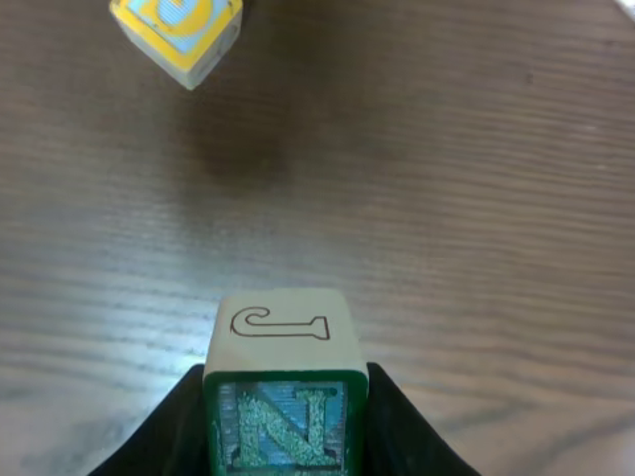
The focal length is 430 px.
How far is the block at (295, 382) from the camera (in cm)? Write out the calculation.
Actual size ≈ 2.9 cm
Edges: (204, 382), (367, 382)
Apparent size = 367 − 204 = 163 px
Distance from the camera = focal length × actual size ÷ apparent size = 430 × 2.9 ÷ 163 = 7.7 cm
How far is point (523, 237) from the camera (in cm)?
18.8
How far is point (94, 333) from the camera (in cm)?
17.1
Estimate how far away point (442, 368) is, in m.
0.191
